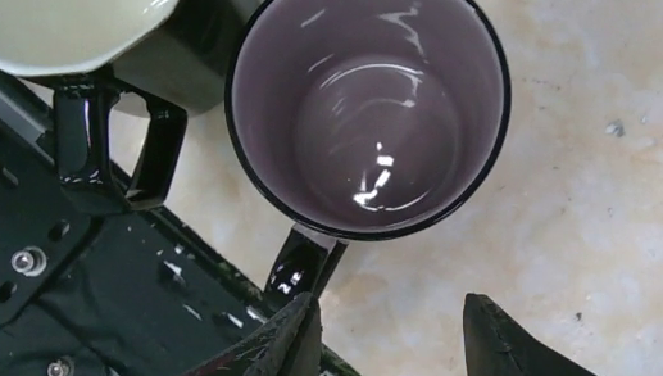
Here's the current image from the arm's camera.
- point (245, 316) depth estimate (m): 0.261
- point (526, 370)-to-point (366, 42) depth gap (m): 0.149
- depth excess of point (136, 261) over point (317, 239) (m): 0.083
- point (599, 68) depth value (m): 0.250
